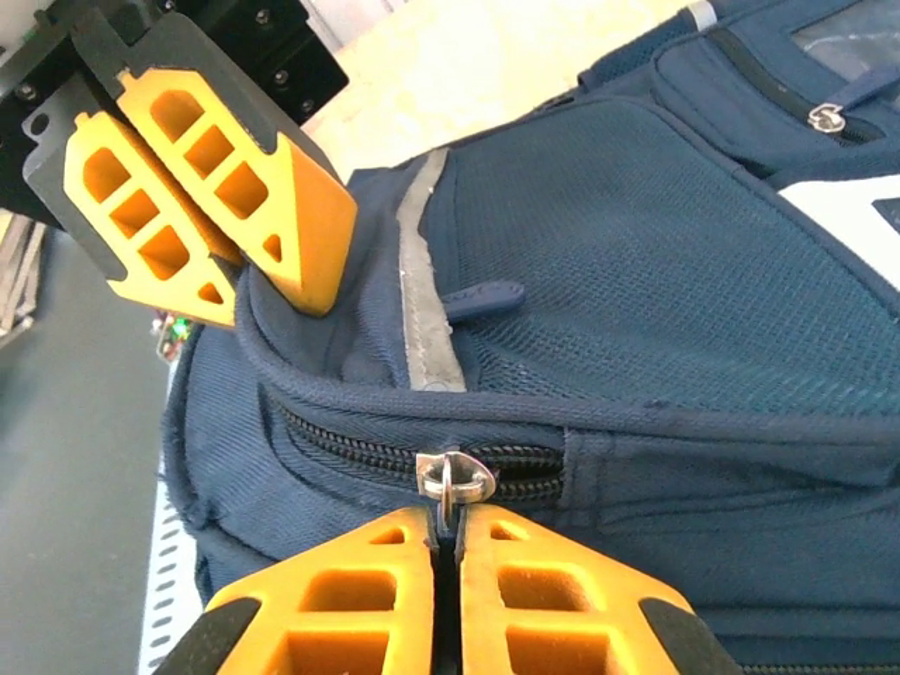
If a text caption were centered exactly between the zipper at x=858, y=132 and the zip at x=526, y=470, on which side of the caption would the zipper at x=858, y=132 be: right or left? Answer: right
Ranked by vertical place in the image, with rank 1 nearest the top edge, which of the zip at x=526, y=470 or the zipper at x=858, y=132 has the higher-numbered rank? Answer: the zip
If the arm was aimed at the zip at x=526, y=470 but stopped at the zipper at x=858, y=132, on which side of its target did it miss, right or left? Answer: right
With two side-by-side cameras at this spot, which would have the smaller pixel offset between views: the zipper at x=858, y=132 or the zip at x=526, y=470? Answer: the zipper
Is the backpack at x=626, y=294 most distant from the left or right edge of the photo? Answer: left
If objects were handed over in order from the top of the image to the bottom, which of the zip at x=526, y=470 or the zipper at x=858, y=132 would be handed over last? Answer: the zip
